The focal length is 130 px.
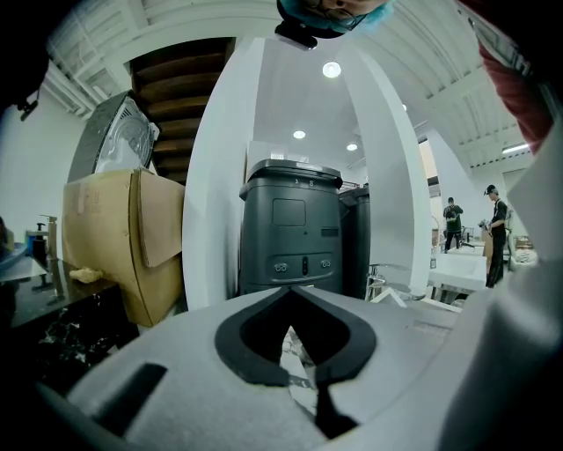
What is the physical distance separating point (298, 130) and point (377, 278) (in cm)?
535.2

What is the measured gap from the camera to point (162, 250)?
0.986 ft

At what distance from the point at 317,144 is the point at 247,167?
455.7 centimetres

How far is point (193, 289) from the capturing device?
41.6 centimetres

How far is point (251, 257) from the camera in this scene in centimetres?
59.0

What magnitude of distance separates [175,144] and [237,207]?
4.238 ft

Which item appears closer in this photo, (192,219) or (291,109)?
(192,219)

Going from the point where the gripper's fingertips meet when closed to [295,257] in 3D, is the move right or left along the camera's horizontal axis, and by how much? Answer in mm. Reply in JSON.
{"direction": "right", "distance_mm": 37}

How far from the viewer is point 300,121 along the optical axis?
3909 millimetres

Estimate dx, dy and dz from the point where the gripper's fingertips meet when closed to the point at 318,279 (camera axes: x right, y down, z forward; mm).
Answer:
(153, 215, 512)

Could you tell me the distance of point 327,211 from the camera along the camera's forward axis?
2.181 ft

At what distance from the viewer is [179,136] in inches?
48.29

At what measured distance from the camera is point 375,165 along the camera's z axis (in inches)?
22.82

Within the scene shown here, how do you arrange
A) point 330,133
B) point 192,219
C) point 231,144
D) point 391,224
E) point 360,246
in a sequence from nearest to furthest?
point 192,219 → point 391,224 → point 231,144 → point 360,246 → point 330,133

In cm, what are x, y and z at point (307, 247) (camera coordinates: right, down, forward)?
(10.4, 10.6, 61.5)

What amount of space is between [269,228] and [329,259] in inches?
13.50

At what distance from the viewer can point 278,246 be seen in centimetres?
58.4

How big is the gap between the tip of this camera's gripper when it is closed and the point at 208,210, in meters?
0.478

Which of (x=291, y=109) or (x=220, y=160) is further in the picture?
(x=291, y=109)

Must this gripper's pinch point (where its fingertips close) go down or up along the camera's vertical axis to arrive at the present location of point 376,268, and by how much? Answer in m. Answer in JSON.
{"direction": "down", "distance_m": 0.045}

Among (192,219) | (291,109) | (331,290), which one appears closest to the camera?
(192,219)

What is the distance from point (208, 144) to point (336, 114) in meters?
4.900

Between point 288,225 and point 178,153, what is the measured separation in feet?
6.219

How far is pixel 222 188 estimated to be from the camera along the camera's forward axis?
63.5 cm

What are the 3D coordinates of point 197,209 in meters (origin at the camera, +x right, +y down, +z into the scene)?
(-0.319, -0.058, 0.432)

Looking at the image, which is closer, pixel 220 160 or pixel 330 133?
pixel 220 160

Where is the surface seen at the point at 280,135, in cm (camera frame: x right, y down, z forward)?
(-19.2, -339.0, 446.1)
